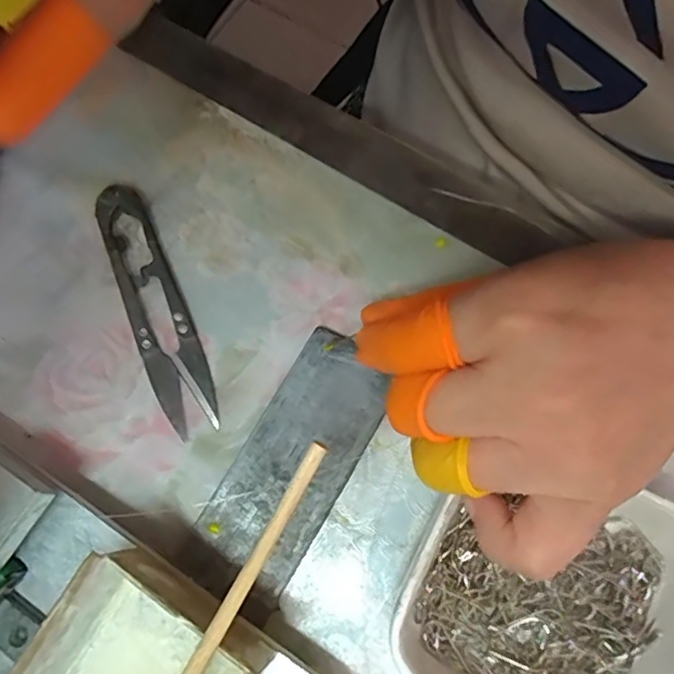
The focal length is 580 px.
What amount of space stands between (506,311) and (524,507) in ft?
0.184

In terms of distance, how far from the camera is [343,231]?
0.233m

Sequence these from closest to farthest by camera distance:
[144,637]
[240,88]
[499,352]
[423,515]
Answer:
[499,352] → [144,637] → [423,515] → [240,88]

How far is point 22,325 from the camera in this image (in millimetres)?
226

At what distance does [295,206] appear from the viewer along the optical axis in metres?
0.238

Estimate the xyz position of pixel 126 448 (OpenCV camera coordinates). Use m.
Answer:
(-0.077, 0.041, 0.212)

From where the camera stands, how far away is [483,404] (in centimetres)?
15.4

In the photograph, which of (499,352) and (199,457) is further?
(199,457)

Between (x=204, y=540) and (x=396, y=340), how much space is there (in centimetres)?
9.8

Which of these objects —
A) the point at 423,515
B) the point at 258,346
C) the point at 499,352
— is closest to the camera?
the point at 499,352

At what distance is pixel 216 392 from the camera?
0.217 metres

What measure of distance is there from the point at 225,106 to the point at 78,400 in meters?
0.137

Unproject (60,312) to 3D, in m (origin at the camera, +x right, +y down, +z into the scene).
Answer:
(-0.108, -0.009, 0.228)

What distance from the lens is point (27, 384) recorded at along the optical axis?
0.715 ft

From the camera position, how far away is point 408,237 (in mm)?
231

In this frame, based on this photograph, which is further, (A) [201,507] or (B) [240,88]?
(B) [240,88]

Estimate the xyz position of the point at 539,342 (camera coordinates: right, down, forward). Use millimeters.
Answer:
(51, 2, 147)

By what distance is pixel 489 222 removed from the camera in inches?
9.19

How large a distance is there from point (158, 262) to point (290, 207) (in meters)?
0.057

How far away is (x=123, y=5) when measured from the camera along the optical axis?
16.5cm

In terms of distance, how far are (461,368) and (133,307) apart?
130mm

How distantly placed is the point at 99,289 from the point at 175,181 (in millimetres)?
55

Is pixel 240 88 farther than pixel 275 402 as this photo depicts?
Yes
